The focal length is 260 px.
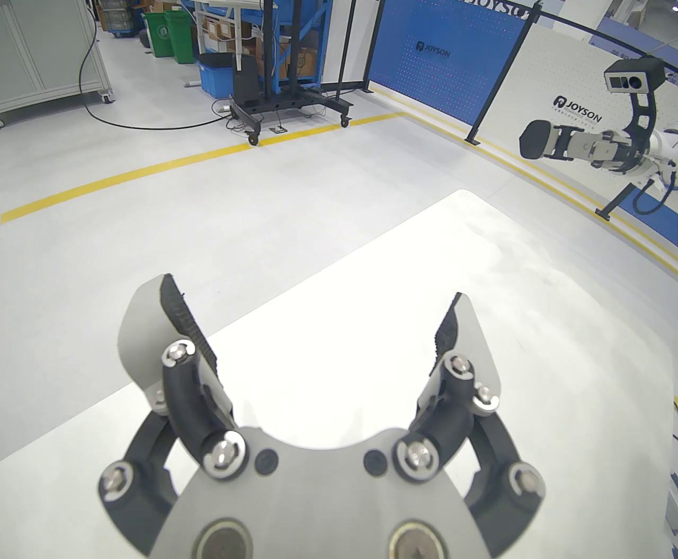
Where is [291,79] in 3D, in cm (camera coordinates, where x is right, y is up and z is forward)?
(-27.7, 173.9, 208.9)

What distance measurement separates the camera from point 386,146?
2.228 m

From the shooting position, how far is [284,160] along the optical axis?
1801mm

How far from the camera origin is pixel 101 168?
1437 mm

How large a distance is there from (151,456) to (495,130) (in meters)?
3.419

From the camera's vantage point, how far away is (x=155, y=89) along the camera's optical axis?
2329 mm

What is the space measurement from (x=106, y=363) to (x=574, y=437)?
1183 mm

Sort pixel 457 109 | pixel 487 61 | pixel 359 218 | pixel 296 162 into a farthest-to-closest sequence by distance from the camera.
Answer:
pixel 457 109 → pixel 487 61 → pixel 296 162 → pixel 359 218

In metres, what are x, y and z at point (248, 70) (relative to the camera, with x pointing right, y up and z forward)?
(-0.544, 1.541, 1.752)

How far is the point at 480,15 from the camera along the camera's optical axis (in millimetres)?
2084

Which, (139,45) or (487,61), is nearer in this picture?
(487,61)

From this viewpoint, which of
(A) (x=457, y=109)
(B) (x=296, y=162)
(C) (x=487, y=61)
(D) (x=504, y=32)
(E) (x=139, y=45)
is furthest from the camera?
(E) (x=139, y=45)

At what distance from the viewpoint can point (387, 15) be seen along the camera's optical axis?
8.687ft

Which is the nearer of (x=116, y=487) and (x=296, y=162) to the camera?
(x=116, y=487)

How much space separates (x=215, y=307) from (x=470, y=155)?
9.023 feet

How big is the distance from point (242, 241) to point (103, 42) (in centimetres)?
482.5

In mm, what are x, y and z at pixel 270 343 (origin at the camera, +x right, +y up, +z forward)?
(-66, -74, 317)

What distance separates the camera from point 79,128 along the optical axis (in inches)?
67.20

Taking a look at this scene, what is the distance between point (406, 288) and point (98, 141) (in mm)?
2286

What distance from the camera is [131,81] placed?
7.852 ft

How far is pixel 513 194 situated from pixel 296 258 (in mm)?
2067

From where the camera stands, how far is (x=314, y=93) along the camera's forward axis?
7.245 feet

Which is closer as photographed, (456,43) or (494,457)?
(494,457)
